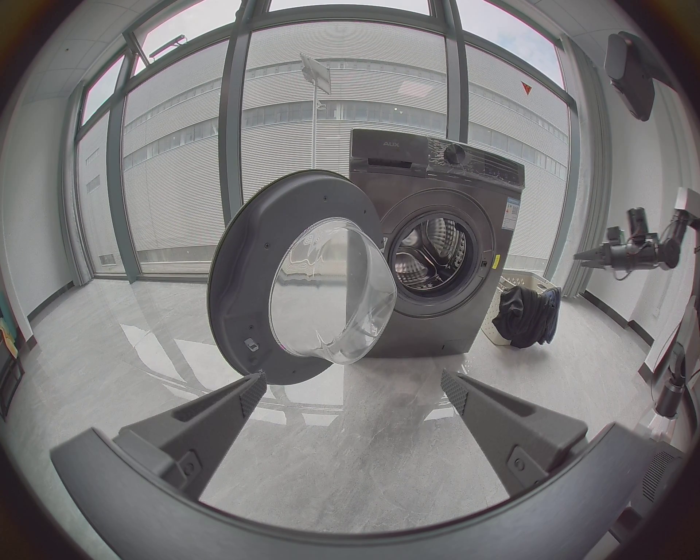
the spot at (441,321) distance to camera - 68 centimeters
